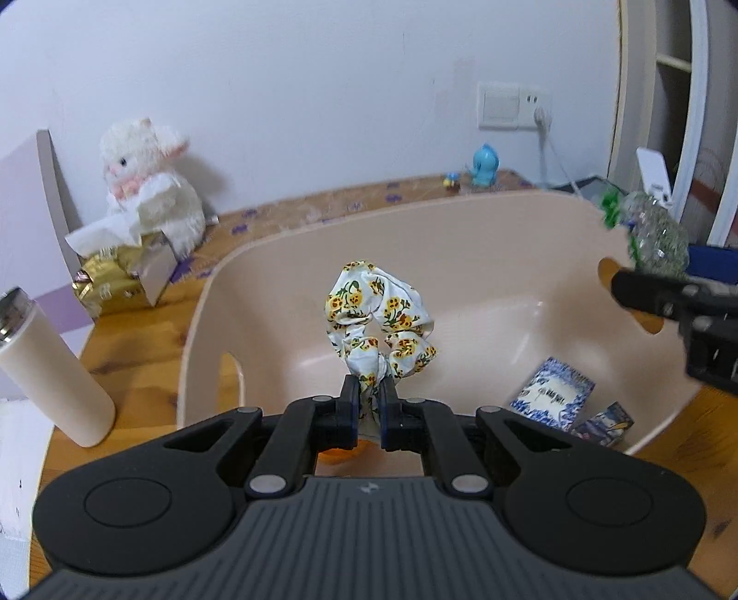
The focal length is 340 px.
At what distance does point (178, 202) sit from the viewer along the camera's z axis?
43.3cm

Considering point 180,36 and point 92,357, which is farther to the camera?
point 180,36

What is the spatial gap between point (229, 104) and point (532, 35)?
55.5cm

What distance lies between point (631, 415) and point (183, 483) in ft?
0.924

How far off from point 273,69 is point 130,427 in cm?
50.8

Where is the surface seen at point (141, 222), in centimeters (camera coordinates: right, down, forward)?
(-29.9, -10.5, 37.5)

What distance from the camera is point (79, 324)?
1.546 feet

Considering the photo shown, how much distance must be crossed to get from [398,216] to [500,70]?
1.589ft

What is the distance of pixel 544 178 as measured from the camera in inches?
25.50

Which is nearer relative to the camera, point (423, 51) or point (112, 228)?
point (112, 228)

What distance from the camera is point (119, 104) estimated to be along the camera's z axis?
380 mm

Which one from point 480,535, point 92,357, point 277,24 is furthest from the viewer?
point 277,24

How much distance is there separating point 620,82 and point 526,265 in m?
0.672

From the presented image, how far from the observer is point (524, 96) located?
1.707 ft

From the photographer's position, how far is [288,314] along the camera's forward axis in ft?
0.854

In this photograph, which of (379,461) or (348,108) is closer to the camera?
(379,461)

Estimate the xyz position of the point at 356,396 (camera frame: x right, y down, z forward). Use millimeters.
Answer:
(-5, 35, 126)

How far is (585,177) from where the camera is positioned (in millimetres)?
666

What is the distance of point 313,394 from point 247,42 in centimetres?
50.0

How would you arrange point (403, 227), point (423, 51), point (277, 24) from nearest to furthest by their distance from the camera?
point (403, 227) → point (277, 24) → point (423, 51)

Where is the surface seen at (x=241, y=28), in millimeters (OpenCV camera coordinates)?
(-192, -409, 369)

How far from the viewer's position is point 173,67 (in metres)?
0.376

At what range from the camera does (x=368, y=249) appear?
0.812ft
